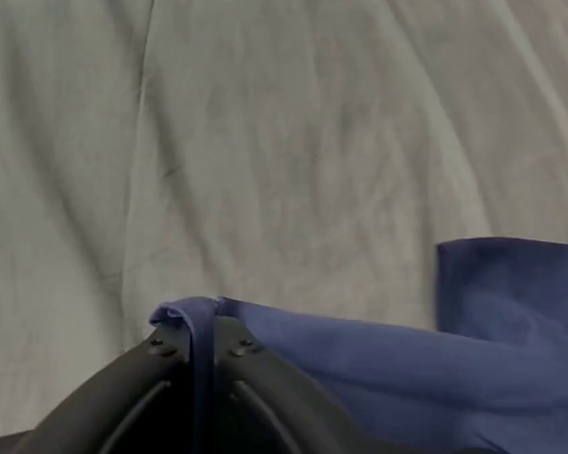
What's the camera's distance to the surface at (286,34)? Measure in cm.
24.3 cm

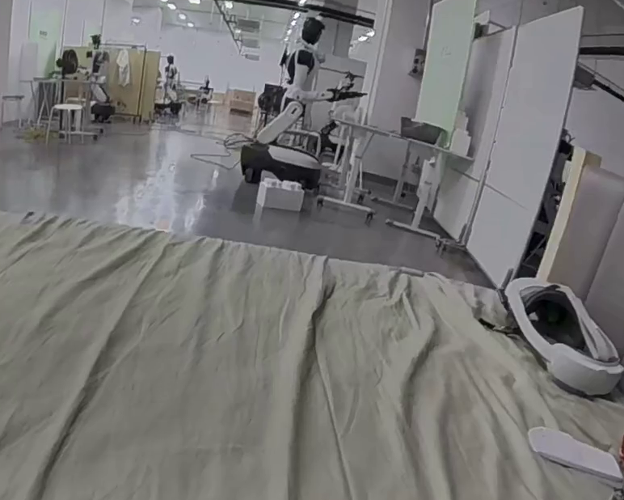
What's the camera's distance to the surface at (65,27)? Measure in cm.
587.1 cm

